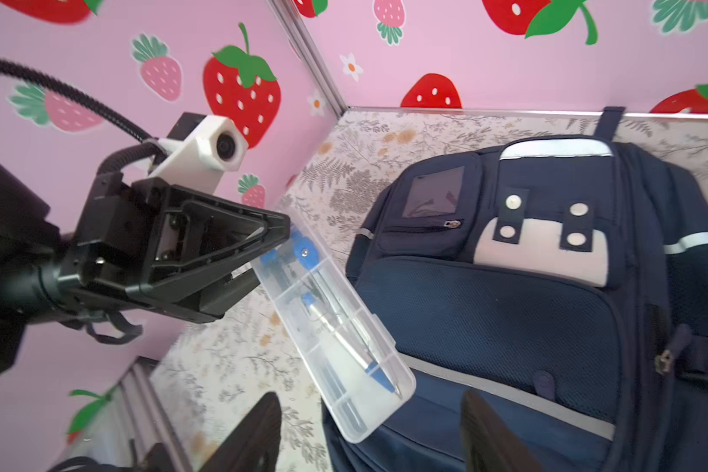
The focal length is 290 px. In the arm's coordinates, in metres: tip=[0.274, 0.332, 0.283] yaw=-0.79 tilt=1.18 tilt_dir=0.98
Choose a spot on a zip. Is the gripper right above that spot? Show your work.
Zip: at (451, 224)
Where the gripper would land: (462, 450)
Offset right in the image ≈ 0.026 m, ignoring height (the point only appears left of the landing spot because of the viewpoint)
Offset up in the image ≈ 0.211 m
Image right, in the arm's axes = (cos(yaw), sin(yaw)) = (cos(-0.79), sin(-0.79)) = (0.704, -0.710)
Image up, in the arm's axes = (-sin(yaw), cos(yaw)) = (0.710, 0.704)
Move = offset right * image right + offset up * image up = 0.026 * (0.704, -0.710) + 0.211 * (0.710, 0.704) = (0.168, 0.130) m
Goal = tip + move = (0.274, 0.332) + (0.168, 0.130) = (0.442, 0.462) m
Length of the move = sqrt(0.168^2 + 0.130^2) = 0.212 m
Lined up (within 0.02 m)? 0.212 >= 0.02, so no
